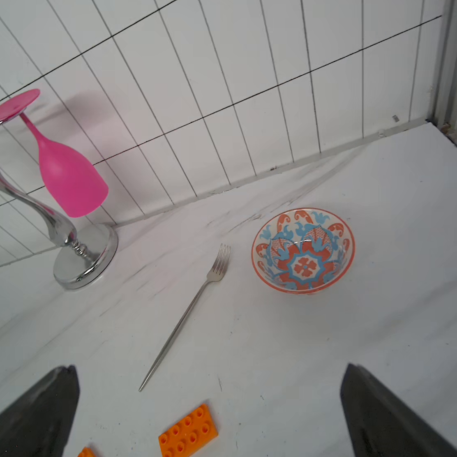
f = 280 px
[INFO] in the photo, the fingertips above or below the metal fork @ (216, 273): below
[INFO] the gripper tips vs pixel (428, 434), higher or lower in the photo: higher
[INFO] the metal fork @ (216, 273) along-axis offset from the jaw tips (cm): 30
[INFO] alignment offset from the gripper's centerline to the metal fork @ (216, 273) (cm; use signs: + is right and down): (1, 17)
